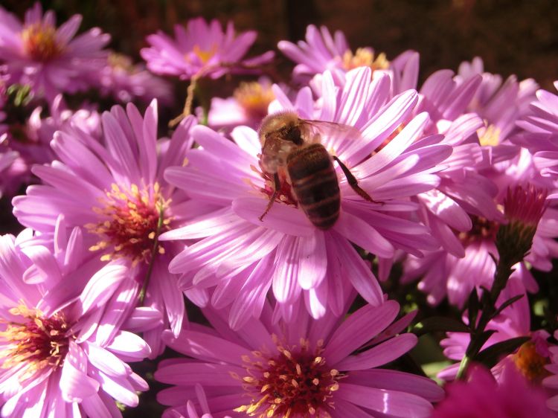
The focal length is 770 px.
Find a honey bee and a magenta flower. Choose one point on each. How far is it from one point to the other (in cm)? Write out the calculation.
Honey bee: pixel (306, 165), depth ≈ 7.3 cm
Magenta flower: pixel (286, 225), depth ≈ 7.2 cm
Gap across the image ≈ 0.6 cm
Depth gap = 7.3 - 7.2 = 0.1 cm
Straight-line distance = sqrt(gap across the image^2 + depth gap^2) = sqrt(0.6^2 + 0.1^2) = 0.6 cm
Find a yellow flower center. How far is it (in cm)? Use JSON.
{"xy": [289, 383], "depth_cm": 7.7}
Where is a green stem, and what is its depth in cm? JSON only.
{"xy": [486, 314], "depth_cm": 7.6}
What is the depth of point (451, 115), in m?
0.08
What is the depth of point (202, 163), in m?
0.08
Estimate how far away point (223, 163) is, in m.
0.08
